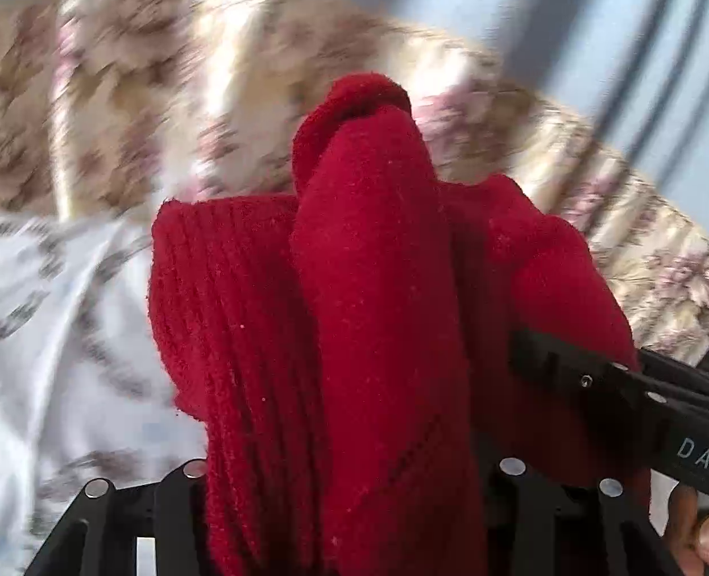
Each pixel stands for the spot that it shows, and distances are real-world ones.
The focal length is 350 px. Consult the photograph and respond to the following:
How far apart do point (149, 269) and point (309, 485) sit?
25.6cm

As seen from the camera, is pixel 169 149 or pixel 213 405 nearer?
pixel 213 405

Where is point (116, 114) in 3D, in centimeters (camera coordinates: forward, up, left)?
(35.0, 24.2, 31.7)

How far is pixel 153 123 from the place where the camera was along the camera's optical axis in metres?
0.403

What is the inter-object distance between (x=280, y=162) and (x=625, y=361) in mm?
426

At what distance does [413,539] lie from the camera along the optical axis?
0.058 metres

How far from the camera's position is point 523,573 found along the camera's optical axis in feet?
0.137

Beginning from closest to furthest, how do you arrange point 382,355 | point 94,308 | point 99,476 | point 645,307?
point 382,355 → point 99,476 → point 94,308 → point 645,307

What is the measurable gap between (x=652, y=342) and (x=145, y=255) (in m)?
0.906

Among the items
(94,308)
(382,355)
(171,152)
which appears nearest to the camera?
(382,355)

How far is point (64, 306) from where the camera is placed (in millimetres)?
201

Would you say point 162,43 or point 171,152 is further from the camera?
point 171,152

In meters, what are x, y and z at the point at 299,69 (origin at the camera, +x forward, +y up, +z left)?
(0.341, 0.251, 0.061)

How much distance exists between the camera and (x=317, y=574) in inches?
2.28

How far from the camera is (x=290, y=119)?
39.0cm

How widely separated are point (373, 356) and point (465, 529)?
0.044m

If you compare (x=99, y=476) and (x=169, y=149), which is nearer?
(x=99, y=476)

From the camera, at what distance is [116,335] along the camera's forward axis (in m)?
0.206

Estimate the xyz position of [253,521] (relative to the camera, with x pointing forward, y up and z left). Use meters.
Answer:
(0.060, -0.049, 0.022)

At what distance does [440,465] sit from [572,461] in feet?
0.240

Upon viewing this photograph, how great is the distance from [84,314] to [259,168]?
267mm

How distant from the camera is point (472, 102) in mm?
348

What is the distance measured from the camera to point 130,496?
0.066 meters
